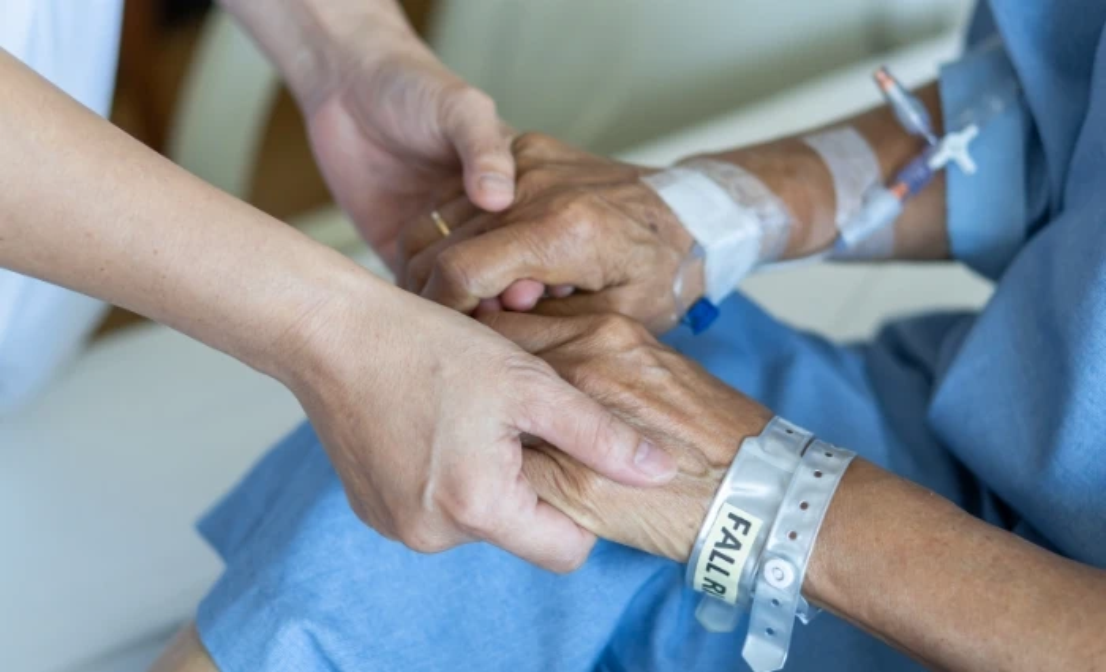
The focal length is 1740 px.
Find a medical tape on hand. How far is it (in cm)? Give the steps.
Location: (724, 218)
Endpoints: (680, 165), (759, 263)
Apparent size = √((759 − 680)² + (263 − 165)²) = 126 px
Physical size ≈ 5.0 cm
Distance from the camera = focal length × physical size ÷ apparent size = 1740 × 5.0 ÷ 126 = 69.0 cm
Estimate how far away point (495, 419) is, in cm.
56.5
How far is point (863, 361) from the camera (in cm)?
74.3
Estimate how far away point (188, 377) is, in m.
0.841
